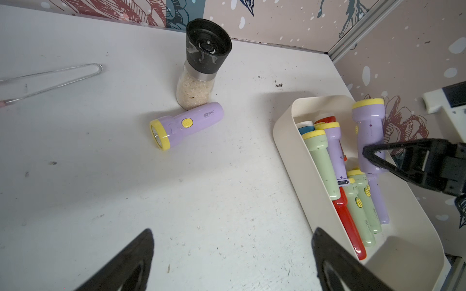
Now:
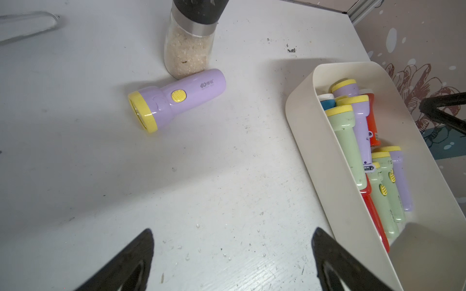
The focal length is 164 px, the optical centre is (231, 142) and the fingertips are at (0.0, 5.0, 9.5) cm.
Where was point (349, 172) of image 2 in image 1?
[322, 184]
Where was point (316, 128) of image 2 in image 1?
[296, 148]
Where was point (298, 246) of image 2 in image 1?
[284, 250]
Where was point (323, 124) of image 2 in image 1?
[300, 145]
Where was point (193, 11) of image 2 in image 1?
[200, 67]
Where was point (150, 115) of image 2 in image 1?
[166, 137]
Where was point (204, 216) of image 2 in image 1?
[204, 219]
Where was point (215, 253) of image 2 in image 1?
[212, 251]
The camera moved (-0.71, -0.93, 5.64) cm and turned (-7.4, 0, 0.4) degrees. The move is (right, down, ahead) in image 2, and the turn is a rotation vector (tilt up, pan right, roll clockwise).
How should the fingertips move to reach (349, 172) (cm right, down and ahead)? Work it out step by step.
Same point in image 1: (322, 184)
Lens distortion: small
With the camera's turn undone = (322, 184) rotated by (7.4, 0, -0.4) degrees = (320, 161)
Disparity in x = 320 - 349 = -29 px
Pixels from centre = 320 - 231 = 89 px
Depth = (focal length * move right - pixels from centre * move ahead) / disparity = (164 * (-0.71) - 89 * 5.64) / (-29) = (-116.44 - 501.96) / (-29) = -618.4 / (-29) = 21.3 cm
Right of the camera: about 15.4 cm
Down from the camera: about 3.7 cm
Offset = (right, down, depth) - fingertips = (15.4, 3.7, 21.3) - (0.0, 5.0, 9.5) = (15.4, -1.3, 11.8) cm
Would closing now pinch that exact spot? no
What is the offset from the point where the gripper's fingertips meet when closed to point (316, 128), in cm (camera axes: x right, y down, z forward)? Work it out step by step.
Same point in image 1: (296, 148)
Lens distortion: small
With the camera's turn undone = (296, 148) rotated by (7.4, 0, -0.4) degrees = (296, 126)
Disparity in x = 296 - 316 = -20 px
Pixels from centre = 296 - 231 = 65 px
Depth = (focal length * move right - pixels from centre * move ahead) / disparity = (164 * (-0.71) - 65 * 5.64) / (-20) = (-116.44 - 366.6) / (-20) = -483.04 / (-20) = 24.2 cm
Right of the camera: about 12.6 cm
Down from the camera: about -1.9 cm
Offset = (right, down, depth) - fingertips = (12.6, -1.9, 24.2) - (0.0, 5.0, 9.5) = (12.6, -6.9, 14.7) cm
Would closing now pinch that exact spot? no
